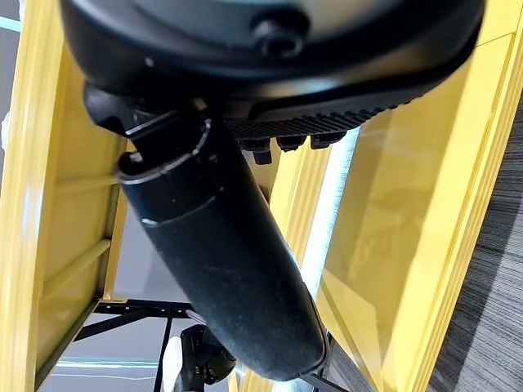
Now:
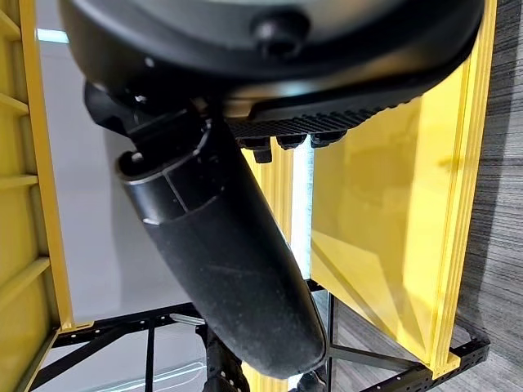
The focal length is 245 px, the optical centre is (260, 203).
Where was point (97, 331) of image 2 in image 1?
[127, 308]
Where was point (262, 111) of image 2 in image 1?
on the gripper
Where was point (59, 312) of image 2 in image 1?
[104, 285]
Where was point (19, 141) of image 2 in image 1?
[116, 151]
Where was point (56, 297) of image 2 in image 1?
[106, 273]
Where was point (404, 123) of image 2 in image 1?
[418, 202]
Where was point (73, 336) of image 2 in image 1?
[108, 307]
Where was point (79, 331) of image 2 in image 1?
[114, 304]
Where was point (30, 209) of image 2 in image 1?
[109, 201]
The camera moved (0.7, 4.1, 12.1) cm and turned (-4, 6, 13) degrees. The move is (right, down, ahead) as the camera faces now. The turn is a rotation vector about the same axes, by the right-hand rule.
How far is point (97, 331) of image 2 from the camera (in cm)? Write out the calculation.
Same point in image 1: (127, 308)
Lens distortion: small
Without the rotation = (127, 308) rotated by (4, -6, -13) degrees = (124, 324)
Parallax in x = 124 - 97 = 27 px
Pixels from centre = 124 - 260 = -136 px
Depth = (focal length * move right - pixels from centre * move ahead) / parallax = (245 * 0.7 - (-136) * 12.1) / 27 = (171.5 - (-1645.6)) / 27 = 1817.1 / 27 = 67.3 cm
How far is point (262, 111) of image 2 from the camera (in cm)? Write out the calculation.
Same point in image 1: it moves with the camera, so can't triangulate
Depth by eye ≈ 6.3 cm
